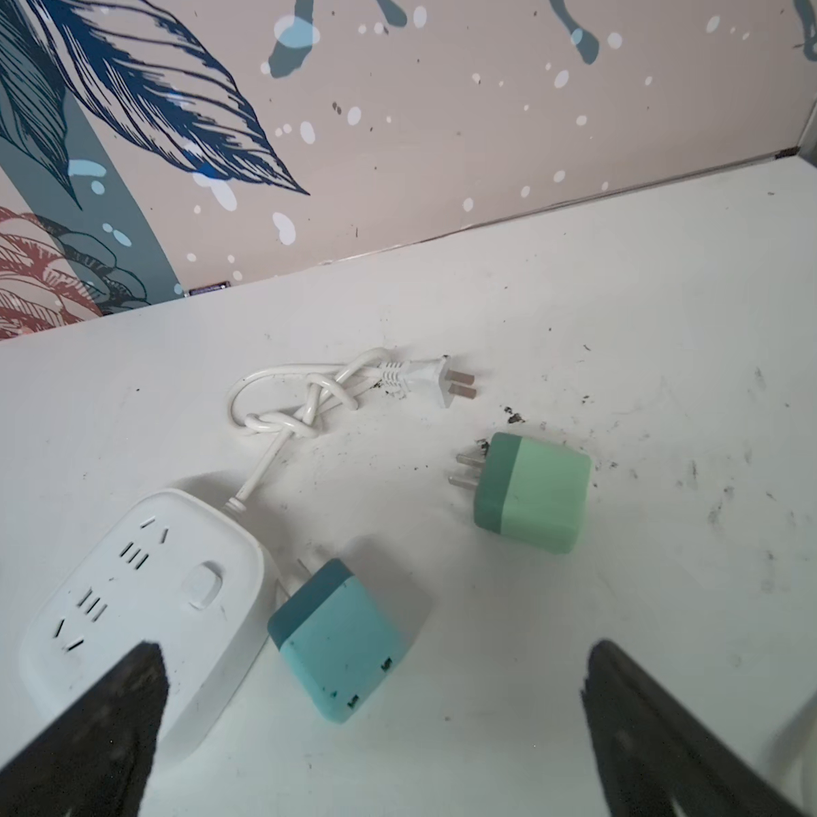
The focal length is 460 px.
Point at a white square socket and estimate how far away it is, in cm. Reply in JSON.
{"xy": [148, 601], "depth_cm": 20.7}
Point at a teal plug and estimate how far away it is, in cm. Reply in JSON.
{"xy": [335, 641], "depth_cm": 18.5}
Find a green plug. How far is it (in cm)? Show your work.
Location: (529, 492)
Opposite edges: (505, 536), (536, 441)
Size in pixels = sqrt((536 - 505)^2 + (536 - 441)^2) = 100 px
Actual size: about 4.4 cm
Depth = focal length * actual size / size in pixels = 460 * 4.4 / 100 = 20.2 cm
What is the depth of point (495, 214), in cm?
41.5
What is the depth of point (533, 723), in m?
0.177
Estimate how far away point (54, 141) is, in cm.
35.4
